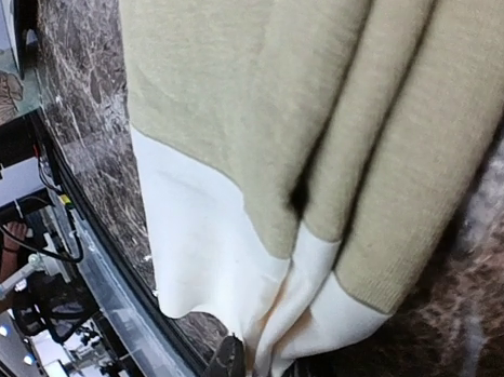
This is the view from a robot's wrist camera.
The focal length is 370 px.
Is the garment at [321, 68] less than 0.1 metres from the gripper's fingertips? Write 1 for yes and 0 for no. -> 1
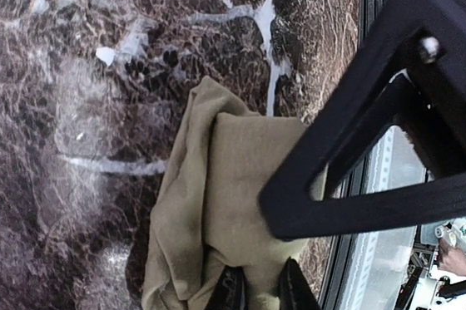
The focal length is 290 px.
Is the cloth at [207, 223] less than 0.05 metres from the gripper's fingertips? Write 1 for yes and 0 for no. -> 1
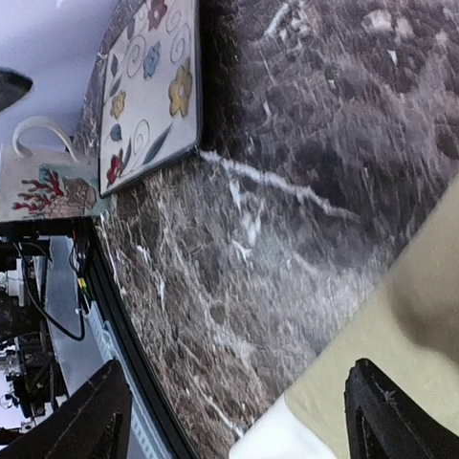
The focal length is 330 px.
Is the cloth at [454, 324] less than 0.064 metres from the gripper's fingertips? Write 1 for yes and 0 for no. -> 0
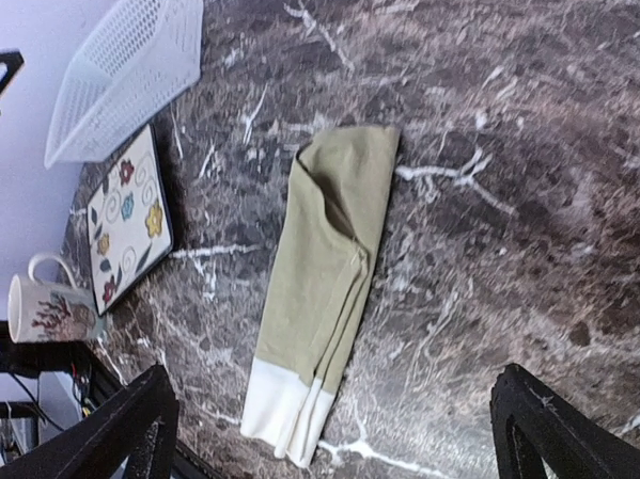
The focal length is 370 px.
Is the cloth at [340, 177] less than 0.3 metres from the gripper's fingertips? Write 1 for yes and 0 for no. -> 1
